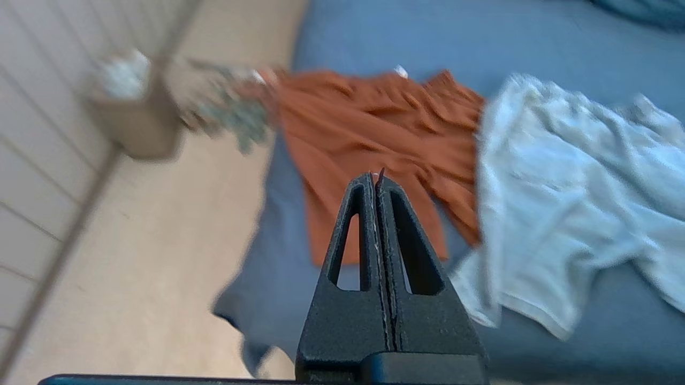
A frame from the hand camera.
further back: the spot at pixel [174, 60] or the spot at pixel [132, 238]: spot at pixel [174, 60]
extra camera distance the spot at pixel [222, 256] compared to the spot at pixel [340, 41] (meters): 0.39
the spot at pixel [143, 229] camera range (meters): 1.23
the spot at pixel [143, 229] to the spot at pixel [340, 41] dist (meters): 0.95
